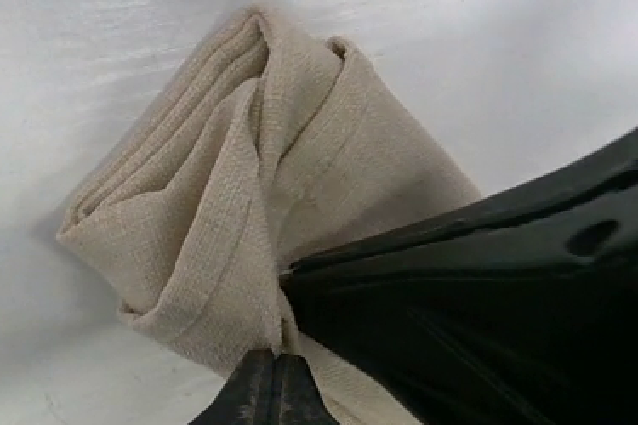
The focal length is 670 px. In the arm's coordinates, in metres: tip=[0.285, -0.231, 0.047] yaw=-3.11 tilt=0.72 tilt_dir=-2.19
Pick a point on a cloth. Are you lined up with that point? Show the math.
Cloth: at (276, 153)
Going straight down, the gripper lands at: (215, 310)
Gap right in the image ≈ 0.007 m
Gap up in the image ≈ 0.045 m
Image right, in the arm's axes = (cos(yaw), sin(yaw)) = (cos(-3.11), sin(-3.11)) = (-1.000, -0.032)
Image up, in the arm's axes = (-sin(yaw), cos(yaw)) = (0.032, -1.000)
Move = gap right · image right + gap up · image up = 0.007 · (-1.000, -0.032) + 0.045 · (0.032, -1.000) = (-0.006, -0.045) m
Goal = tip + move = (0.285, -0.231) + (-0.006, -0.045) = (0.279, -0.276) m
Distance to move = √((-0.006)² + (-0.045)²) = 0.045 m
Lined up (within 0.02 m)? 0.045 ≥ 0.02, so no
